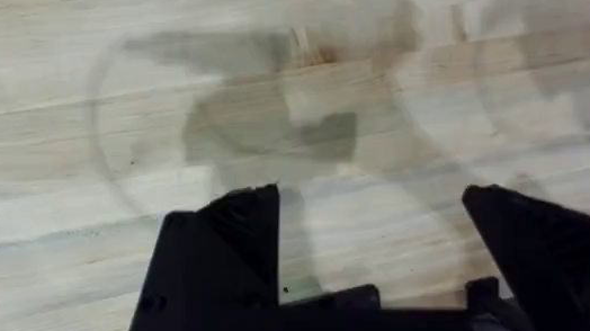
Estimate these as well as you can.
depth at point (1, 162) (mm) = 429
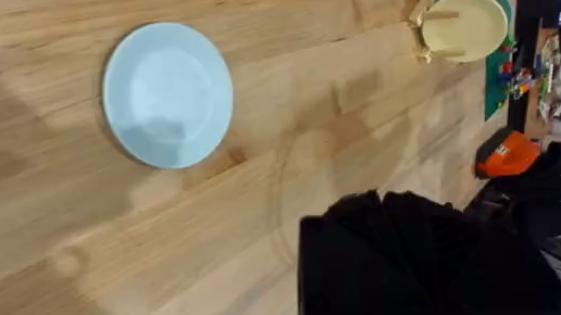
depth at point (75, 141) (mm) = 278
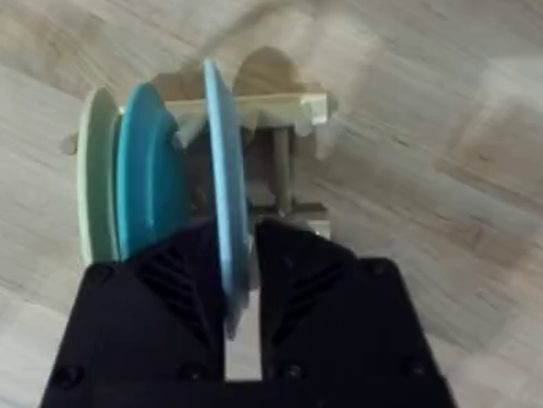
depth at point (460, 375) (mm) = 322
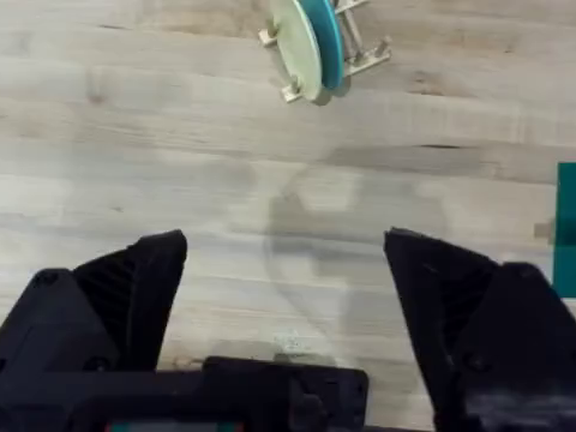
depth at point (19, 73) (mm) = 507
